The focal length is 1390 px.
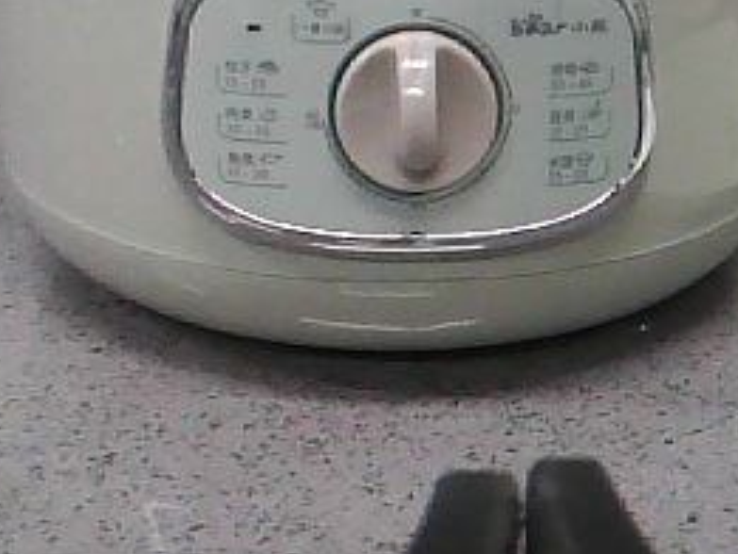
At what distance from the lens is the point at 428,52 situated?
0.322m

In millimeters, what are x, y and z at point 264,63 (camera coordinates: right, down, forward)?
(-25, -50, 334)

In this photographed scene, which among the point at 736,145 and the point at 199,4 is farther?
the point at 736,145

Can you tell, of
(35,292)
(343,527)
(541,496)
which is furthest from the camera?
(35,292)

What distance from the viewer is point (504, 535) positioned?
10.2 cm

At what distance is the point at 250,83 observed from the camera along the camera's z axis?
0.336 metres

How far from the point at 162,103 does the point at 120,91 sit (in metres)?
0.015

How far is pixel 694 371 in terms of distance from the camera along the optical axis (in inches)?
15.37

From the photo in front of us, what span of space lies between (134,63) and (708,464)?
0.174 m

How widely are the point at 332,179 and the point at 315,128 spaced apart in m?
0.013

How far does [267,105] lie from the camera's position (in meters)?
0.337

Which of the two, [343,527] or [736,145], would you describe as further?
[736,145]

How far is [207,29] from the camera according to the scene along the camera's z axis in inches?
13.21

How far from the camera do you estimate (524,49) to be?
0.331 meters

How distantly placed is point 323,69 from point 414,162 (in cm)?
3.1

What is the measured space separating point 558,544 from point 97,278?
0.320 metres

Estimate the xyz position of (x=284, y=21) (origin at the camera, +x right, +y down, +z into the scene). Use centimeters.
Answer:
(-2.0, -6.0, 32.9)

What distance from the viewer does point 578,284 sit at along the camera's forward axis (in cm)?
36.7

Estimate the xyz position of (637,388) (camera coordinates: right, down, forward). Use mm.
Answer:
(74, 31, 382)

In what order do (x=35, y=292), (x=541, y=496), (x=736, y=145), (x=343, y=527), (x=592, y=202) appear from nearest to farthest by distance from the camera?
(x=541, y=496), (x=343, y=527), (x=592, y=202), (x=736, y=145), (x=35, y=292)

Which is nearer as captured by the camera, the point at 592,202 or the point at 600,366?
the point at 592,202

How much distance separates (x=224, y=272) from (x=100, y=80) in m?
0.058

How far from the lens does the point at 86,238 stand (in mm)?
389
